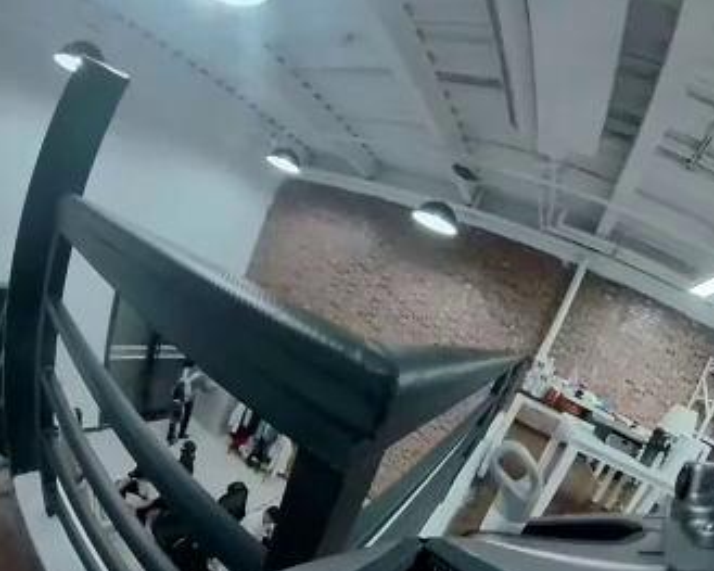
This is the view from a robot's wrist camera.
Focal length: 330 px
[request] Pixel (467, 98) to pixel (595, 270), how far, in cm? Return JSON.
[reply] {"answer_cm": 262.5}
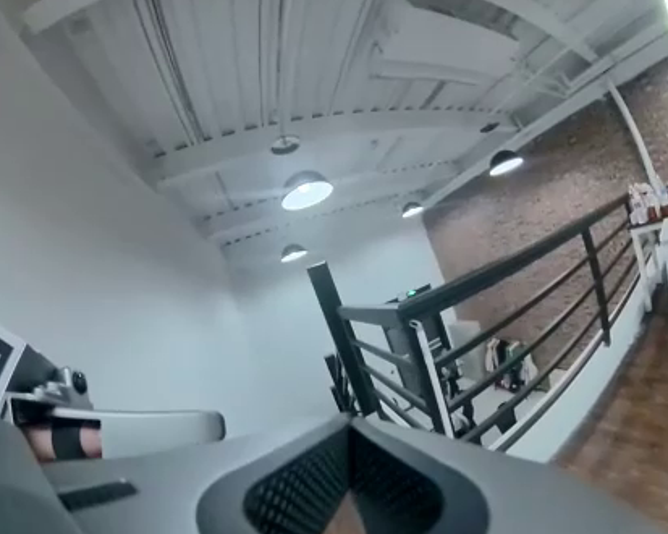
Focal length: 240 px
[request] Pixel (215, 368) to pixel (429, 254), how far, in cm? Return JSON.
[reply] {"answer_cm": 596.1}
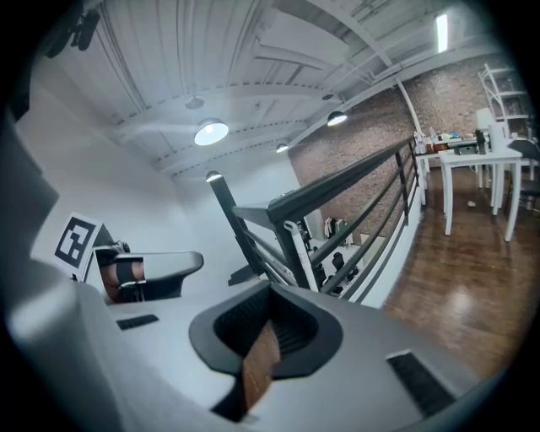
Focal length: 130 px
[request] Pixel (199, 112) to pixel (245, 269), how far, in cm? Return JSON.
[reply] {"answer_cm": 561.3}
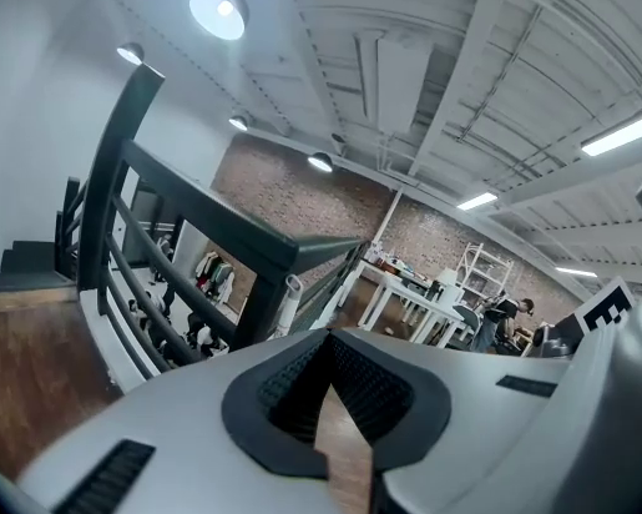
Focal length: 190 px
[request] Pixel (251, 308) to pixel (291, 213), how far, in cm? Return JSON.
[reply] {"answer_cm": 485.6}
